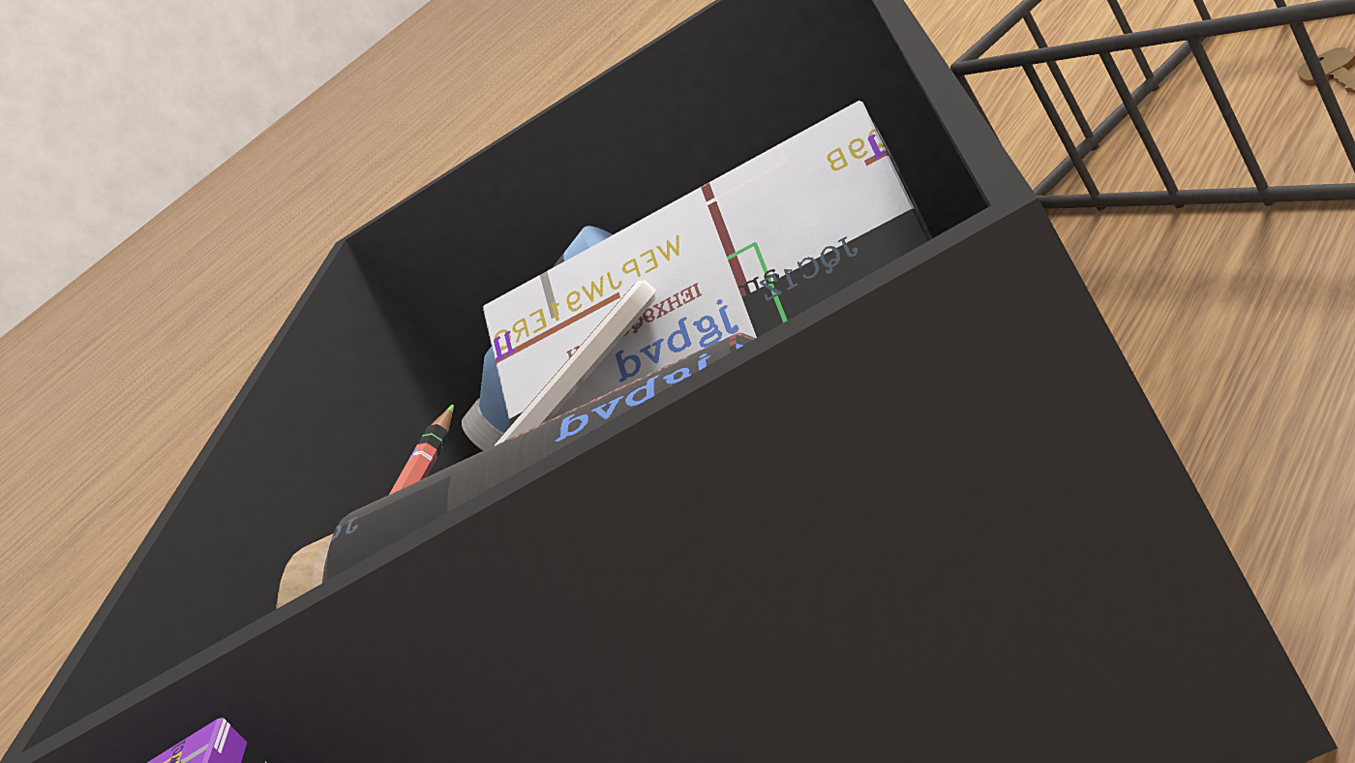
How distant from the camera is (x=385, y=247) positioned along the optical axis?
2.337 feet

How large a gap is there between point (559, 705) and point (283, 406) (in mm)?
272

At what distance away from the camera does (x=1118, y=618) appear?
13.17 inches

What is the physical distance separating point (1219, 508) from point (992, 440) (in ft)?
0.556

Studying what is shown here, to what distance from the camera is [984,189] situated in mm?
307

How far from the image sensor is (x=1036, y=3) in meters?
0.685

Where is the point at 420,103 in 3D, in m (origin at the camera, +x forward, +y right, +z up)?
(2.403, -0.439, 0.476)

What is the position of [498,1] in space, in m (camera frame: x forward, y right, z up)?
(3.042, -0.387, 0.822)

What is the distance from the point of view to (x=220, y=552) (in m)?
0.487

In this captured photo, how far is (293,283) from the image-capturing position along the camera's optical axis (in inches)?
67.06

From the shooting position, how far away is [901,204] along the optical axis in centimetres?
48.2

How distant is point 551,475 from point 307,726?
0.317ft

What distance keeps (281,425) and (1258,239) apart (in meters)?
0.398

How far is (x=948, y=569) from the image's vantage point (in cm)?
32.9

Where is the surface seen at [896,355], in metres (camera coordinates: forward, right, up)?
(0.305, 0.048, 0.006)

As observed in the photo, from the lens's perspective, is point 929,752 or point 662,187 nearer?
point 929,752

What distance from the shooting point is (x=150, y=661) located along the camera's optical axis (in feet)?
1.407

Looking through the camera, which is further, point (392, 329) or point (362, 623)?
point (392, 329)

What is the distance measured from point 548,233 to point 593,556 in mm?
400

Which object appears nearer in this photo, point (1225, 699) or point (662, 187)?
point (1225, 699)

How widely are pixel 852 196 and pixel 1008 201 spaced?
200 mm
